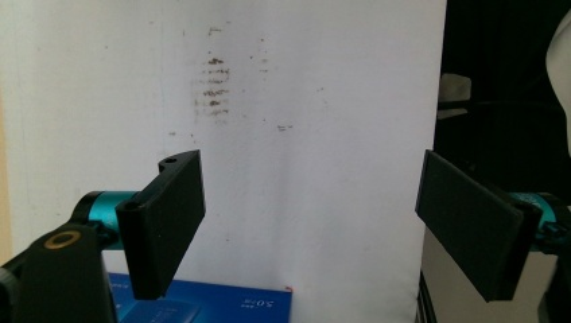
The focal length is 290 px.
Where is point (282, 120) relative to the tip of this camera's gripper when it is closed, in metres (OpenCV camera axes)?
(-0.014, -0.047, 0.210)

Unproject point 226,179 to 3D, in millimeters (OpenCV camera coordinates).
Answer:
(-67, 21, 335)

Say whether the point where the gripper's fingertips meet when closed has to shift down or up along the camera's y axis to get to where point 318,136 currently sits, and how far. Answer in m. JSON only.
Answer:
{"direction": "up", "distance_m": 0.029}

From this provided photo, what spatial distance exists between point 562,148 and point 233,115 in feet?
1.383

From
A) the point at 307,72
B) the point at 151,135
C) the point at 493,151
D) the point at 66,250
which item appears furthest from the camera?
the point at 493,151

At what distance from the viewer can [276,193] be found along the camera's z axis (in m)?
0.331

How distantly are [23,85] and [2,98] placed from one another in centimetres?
3.4

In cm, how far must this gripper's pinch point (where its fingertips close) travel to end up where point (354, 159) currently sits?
21.8

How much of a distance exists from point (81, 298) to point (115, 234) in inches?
1.04

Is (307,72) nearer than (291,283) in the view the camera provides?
Yes

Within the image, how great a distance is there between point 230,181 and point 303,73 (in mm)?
144

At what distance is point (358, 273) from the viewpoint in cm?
33.3

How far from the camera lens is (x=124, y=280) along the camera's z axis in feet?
1.123

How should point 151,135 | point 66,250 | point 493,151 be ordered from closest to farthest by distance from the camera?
point 66,250 < point 151,135 < point 493,151

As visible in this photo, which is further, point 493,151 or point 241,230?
point 493,151

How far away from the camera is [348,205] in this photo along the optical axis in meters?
0.326

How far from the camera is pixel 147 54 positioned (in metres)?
0.327

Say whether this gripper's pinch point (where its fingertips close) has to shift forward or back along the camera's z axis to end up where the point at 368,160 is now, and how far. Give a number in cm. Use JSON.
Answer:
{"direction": "forward", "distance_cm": 20.7}

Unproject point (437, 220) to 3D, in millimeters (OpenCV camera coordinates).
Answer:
(49, 19, 94)

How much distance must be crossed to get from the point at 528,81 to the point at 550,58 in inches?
1.32

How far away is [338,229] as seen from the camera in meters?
0.330

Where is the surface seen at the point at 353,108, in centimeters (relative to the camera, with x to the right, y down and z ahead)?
(7.3, -5.7, 31.3)

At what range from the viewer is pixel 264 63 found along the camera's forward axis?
316 millimetres

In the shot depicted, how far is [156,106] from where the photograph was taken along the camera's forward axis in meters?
0.333

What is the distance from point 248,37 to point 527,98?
374mm

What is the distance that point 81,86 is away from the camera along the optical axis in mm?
338

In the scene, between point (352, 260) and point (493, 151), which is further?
point (493, 151)
